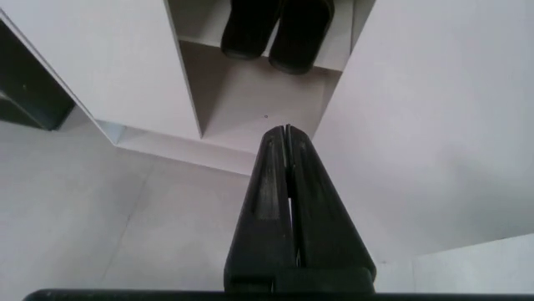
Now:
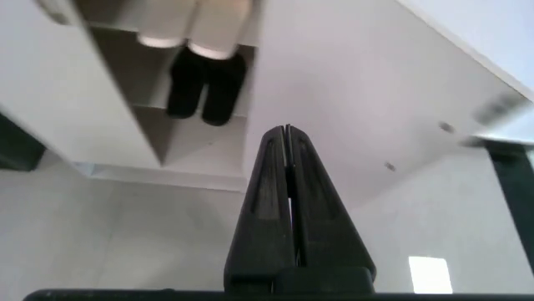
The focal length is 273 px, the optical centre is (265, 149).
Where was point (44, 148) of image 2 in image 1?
[74, 103]
